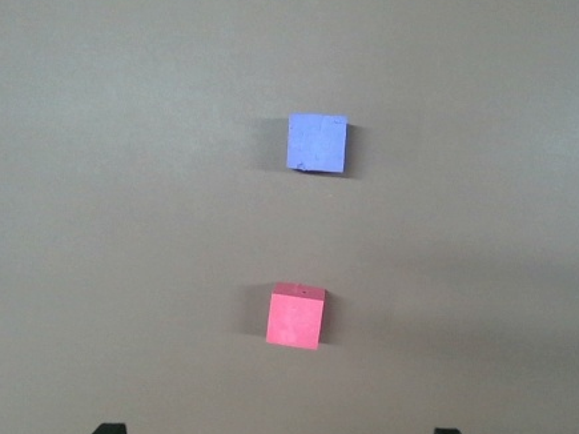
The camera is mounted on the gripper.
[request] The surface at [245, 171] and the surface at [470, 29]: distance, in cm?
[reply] 30.5 centimetres.
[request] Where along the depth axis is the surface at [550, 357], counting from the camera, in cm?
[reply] 61.5 centimetres.
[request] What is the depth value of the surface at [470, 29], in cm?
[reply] 59.5 centimetres.
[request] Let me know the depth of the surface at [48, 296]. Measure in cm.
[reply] 66.3 centimetres.
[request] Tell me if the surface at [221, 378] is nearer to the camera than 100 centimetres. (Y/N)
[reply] Y.
